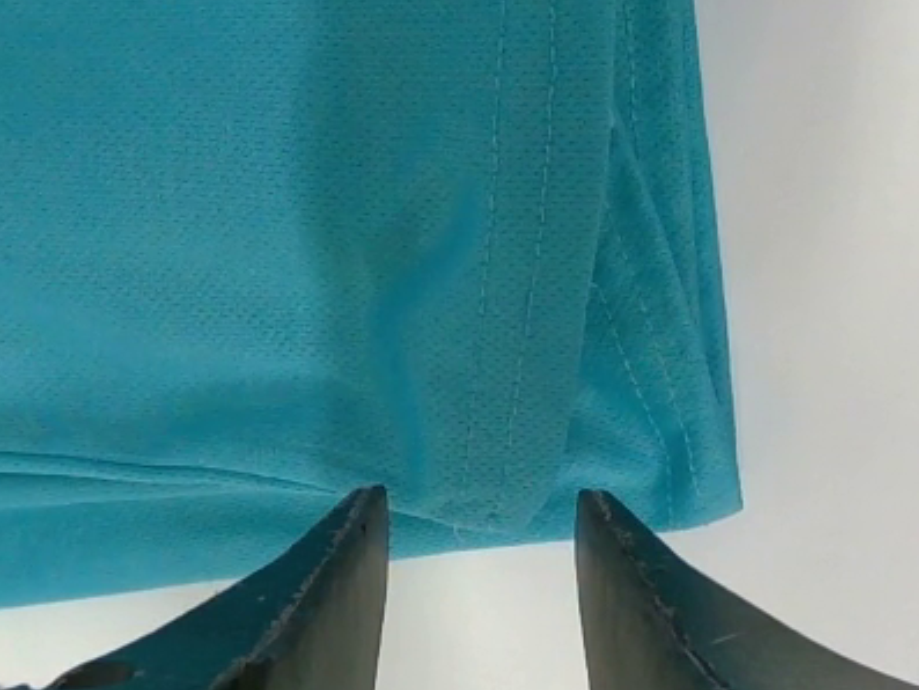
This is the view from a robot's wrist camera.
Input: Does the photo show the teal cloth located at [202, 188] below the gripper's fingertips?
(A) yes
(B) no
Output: B
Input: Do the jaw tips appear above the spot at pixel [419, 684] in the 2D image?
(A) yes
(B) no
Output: A
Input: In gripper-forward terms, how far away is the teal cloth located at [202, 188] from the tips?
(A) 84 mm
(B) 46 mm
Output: B
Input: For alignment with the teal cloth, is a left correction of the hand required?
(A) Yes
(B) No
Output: A
